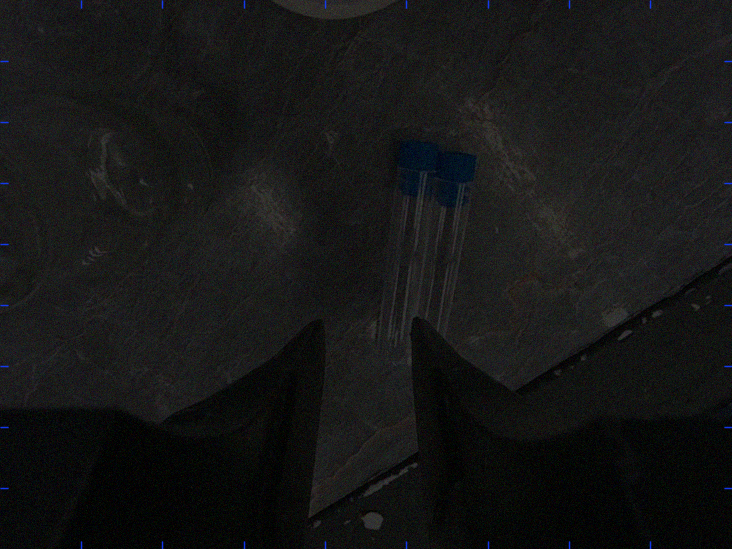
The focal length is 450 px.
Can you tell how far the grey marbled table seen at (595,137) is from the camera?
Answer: 0.151 metres
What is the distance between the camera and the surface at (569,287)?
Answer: 0.170 metres
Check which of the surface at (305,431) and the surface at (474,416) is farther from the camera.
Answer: the surface at (305,431)
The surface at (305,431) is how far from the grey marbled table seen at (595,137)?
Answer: 0.132 metres
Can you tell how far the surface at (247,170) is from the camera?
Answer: 0.152 metres
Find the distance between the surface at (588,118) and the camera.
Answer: 0.149 metres
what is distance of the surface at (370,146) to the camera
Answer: 0.150 metres
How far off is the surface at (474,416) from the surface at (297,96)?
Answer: 0.115 metres
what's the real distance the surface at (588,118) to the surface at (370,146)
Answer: 0.074 metres
